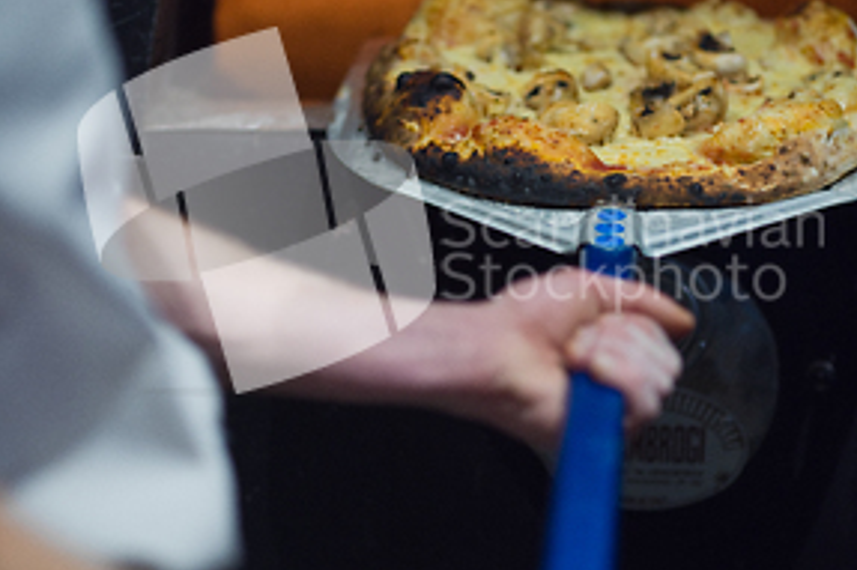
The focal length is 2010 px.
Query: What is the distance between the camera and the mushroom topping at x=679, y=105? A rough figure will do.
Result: 1161 mm.
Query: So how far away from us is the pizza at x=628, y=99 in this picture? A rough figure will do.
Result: 1195 mm.
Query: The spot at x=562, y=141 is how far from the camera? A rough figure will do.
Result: 1112 mm.
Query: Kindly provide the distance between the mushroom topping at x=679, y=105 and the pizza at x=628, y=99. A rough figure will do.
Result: 44 mm.
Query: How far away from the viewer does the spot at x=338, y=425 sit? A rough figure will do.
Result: 1195 mm.
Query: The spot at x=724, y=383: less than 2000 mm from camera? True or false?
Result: True.
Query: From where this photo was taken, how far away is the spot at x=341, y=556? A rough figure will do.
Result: 1218 mm.
